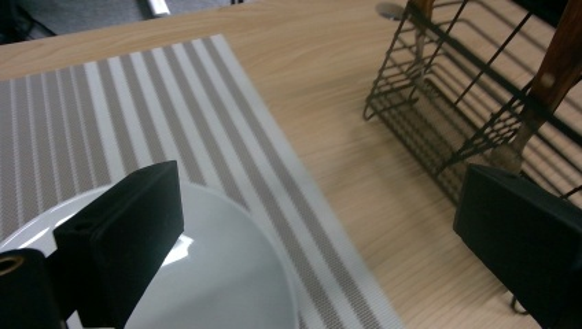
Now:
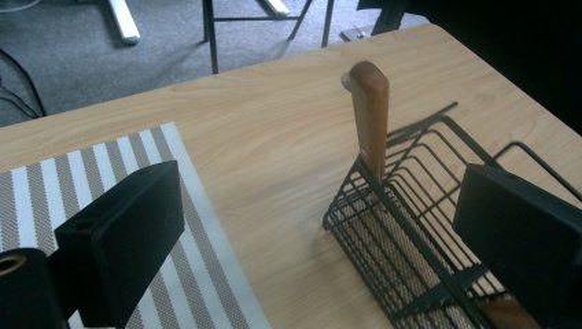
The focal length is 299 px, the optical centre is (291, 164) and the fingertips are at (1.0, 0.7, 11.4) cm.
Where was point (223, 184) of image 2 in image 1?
[269, 82]
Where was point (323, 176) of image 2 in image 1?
[361, 80]
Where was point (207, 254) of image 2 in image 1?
[258, 132]
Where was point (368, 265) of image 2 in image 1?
[416, 144]
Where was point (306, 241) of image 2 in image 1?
[348, 128]
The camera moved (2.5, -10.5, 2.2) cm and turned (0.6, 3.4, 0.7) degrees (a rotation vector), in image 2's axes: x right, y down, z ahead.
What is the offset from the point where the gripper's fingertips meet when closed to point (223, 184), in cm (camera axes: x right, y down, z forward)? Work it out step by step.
In image 1: (269, 82)
Lens distortion: small
Without the rotation = (269, 82) rotated by (-0.6, -3.4, -0.7) degrees = (250, 85)
Shift in y = 85 - 184 = -99 px
Pixels from centre = 85 - 164 = -79 px
Depth = (focal length · move down - pixels from centre · move ahead) / shift = (299 · (-10.5) - (-79) · 2.2) / (-99) = (-3139.5 - (-173.8)) / (-99) = -2965.7 / (-99) = 30.0 cm
Right of the camera = (x - centre x) · depth / focal length = (223 - 291) · 30.0 / 299 = -6.8 cm
Down from the camera = (y - centre y) · depth / focal length = (184 - 164) · 30.0 / 299 = 2.0 cm
From the fingertips = (right, down, depth) - fingertips = (-6.8, 2.0, 30.0) - (1.0, 0.7, 11.4) = (-7.8, 1.3, 18.6) cm
Between the fingers? no
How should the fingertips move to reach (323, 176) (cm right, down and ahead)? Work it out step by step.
In image 1: (361, 80)
Lens distortion: small
Without the rotation = (361, 80) rotated by (-0.6, -3.4, -0.7) degrees = (341, 84)
Shift in y = 84 - 176 = -92 px
Pixels from centre = 84 - 164 = -80 px
Depth = (focal length · move down - pixels from centre · move ahead) / shift = (299 · (-10.5) - (-80) · 2.2) / (-92) = (-3139.5 - (-176)) / (-92) = -2963.5 / (-92) = 32.2 cm
Right of the camera = (x - centre x) · depth / focal length = (323 - 291) · 32.2 / 299 = 3.4 cm
Down from the camera = (y - centre y) · depth / focal length = (176 - 164) · 32.2 / 299 = 1.3 cm
From the fingertips = (right, down, depth) - fingertips = (3.4, 1.3, 32.2) - (1.0, 0.7, 11.4) = (2.4, 0.6, 20.8) cm
Between the fingers? no
